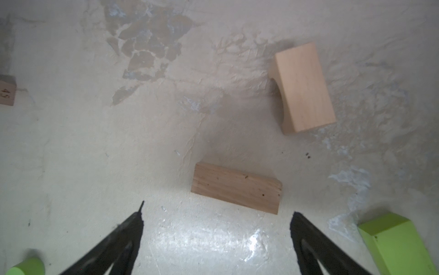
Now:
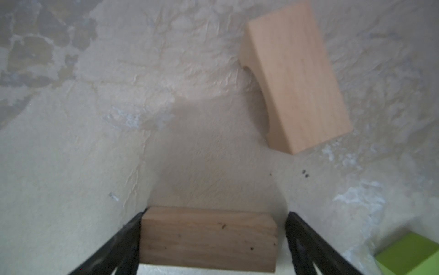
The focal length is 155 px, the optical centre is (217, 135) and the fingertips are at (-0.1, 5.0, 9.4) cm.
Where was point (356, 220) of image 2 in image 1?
[344, 195]
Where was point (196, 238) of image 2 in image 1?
[228, 182]
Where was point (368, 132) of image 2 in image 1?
[359, 132]
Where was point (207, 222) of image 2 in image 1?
[236, 172]
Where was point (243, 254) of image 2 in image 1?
[257, 197]
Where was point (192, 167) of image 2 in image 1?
[229, 140]
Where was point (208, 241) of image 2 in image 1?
[235, 185]
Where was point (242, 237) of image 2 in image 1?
[257, 186]
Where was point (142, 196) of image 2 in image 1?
[194, 155]
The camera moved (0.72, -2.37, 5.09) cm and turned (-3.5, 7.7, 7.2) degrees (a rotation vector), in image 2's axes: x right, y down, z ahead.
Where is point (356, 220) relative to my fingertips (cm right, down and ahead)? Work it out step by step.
Same point in image 1: (344, 195)
Lens distortion: small
Without the rotation = (344, 195) rotated by (3.5, -7.7, -7.2) degrees = (316, 166)
Disparity in y = 166 − 220 = -54 px
Pixels from centre = 166 − 135 = 31 px
Depth = (focal length × move down − pixels from centre × move ahead) ÷ disparity = (155 × (-2.37) − 31 × 5.09) ÷ (-54) = (-367.35 − 157.79) ÷ (-54) = -525.14 ÷ (-54) = 9.7 cm
Right of the camera ≈ 8.8 cm
Down from the camera ≈ 5.0 cm
From the fingertips = (right, down, depth) − fingertips = (8.8, 5.0, 9.7) − (-0.1, 5.0, 9.4) = (8.9, 0.0, 0.3) cm
Between the fingers? no
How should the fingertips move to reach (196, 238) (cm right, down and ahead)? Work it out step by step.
Same point in image 1: (228, 182)
Lens distortion: small
Without the rotation = (228, 182) rotated by (3.5, -7.7, -7.2) degrees = (212, 171)
Disparity in y = 171 − 238 = -67 px
Pixels from centre = 171 − 135 = 36 px
Depth = (focal length × move down − pixels from centre × move ahead) ÷ disparity = (155 × (-2.37) − 36 × 5.09) ÷ (-67) = (-367.35 − 183.24) ÷ (-67) = -550.59 ÷ (-67) = 8.2 cm
Right of the camera ≈ -1.1 cm
Down from the camera ≈ 5.1 cm
From the fingertips = (right, down, depth) − fingertips = (-1.1, 5.1, 8.2) − (-0.1, 5.0, 9.4) = (-1.0, 0.1, -1.2) cm
Between the fingers? yes
